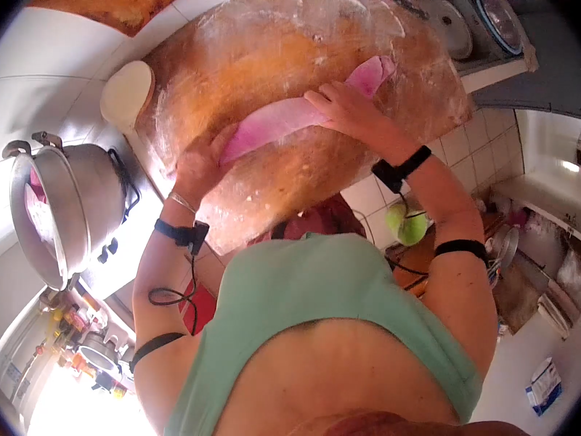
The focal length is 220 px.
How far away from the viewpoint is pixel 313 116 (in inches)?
15.78

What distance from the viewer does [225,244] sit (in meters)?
0.57

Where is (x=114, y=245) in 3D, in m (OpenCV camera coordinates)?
(-0.625, 0.095, 0.606)

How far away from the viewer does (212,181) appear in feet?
1.34

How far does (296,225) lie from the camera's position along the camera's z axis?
1.704 ft

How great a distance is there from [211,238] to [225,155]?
0.24 metres

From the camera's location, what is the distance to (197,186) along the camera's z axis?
389 millimetres

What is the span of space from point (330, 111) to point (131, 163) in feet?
1.81

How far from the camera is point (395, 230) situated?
1478mm

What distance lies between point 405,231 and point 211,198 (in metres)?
1.45

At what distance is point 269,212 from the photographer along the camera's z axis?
538 millimetres

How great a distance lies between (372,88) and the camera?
1.279 feet

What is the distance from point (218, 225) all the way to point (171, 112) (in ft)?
1.01

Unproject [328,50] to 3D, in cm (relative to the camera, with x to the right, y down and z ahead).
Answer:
(8.7, -38.6, 40.1)

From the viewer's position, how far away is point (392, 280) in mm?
260

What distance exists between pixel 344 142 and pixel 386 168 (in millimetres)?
131

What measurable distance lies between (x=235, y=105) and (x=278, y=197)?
240 millimetres

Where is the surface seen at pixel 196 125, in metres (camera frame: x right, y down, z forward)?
(-0.220, -0.215, 0.457)
